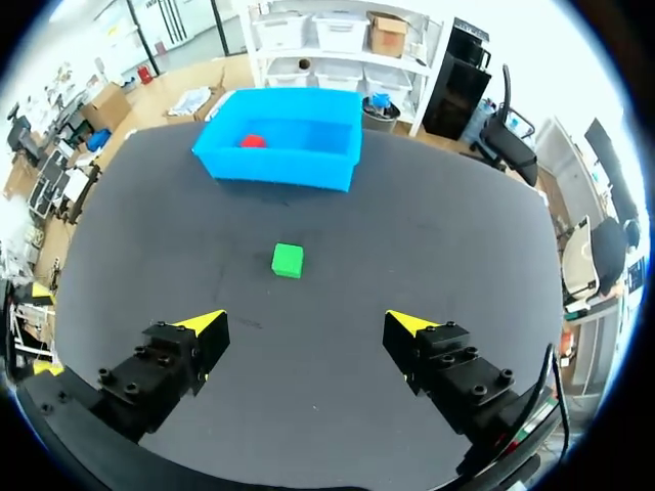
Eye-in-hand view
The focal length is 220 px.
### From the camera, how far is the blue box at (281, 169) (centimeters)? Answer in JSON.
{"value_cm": 26.9}

